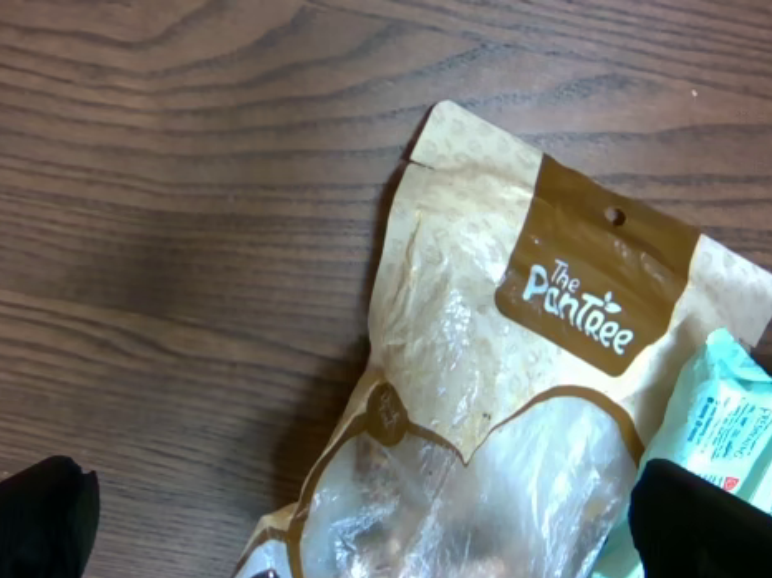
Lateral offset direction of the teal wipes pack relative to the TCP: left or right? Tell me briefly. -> For the teal wipes pack, it's right.
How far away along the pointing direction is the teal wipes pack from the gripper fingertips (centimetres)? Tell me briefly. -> 7.2 cm in the pointing direction.
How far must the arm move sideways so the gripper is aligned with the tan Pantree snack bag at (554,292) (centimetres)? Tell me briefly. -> Maybe 7.1 cm to the right.
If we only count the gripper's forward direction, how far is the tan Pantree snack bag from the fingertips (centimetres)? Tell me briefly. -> Approximately 9.4 cm.
